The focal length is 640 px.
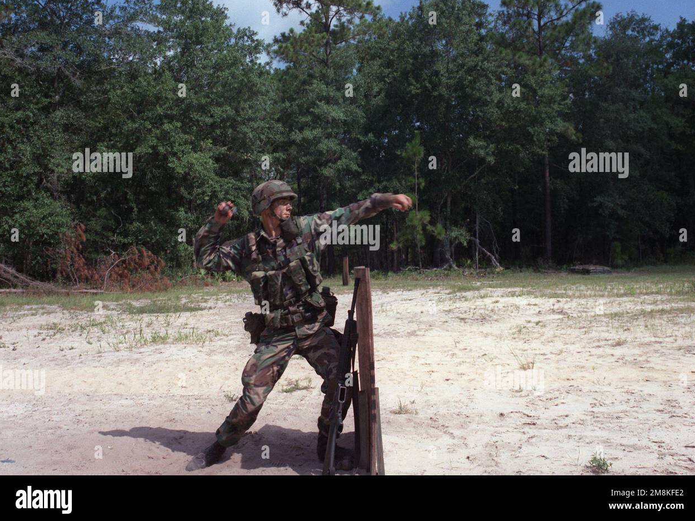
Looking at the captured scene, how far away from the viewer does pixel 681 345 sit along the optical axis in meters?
8.80

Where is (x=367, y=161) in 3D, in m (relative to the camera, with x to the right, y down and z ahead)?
(0.98, -4.90, 31.78)

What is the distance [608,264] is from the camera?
32797 millimetres

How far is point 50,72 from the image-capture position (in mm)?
25176

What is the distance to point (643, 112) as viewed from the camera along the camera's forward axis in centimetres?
3218

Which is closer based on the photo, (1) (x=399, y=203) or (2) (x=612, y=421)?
(1) (x=399, y=203)

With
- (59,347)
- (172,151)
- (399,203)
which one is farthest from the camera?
(172,151)

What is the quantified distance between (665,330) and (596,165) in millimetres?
25894

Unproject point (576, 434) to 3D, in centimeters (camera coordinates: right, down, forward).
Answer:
(201, 153, 561)

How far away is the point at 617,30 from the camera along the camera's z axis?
34.8 m

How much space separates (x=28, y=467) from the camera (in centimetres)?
516

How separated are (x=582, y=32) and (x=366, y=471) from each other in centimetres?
3082

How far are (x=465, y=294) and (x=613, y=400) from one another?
1013cm

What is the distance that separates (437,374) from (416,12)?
24.8m

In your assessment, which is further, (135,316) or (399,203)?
(135,316)

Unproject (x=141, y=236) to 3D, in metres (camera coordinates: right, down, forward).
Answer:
(-8.82, -1.04, 27.42)

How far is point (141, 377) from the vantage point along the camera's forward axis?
848 centimetres

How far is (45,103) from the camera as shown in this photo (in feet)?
82.9

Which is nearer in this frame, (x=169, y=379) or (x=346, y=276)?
(x=169, y=379)

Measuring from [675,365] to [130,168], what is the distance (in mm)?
23687

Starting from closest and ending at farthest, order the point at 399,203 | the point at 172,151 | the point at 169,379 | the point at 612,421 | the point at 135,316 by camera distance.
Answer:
the point at 399,203 → the point at 612,421 → the point at 169,379 → the point at 135,316 → the point at 172,151

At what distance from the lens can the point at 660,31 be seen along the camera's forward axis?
1460 inches

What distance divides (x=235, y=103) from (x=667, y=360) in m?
24.4
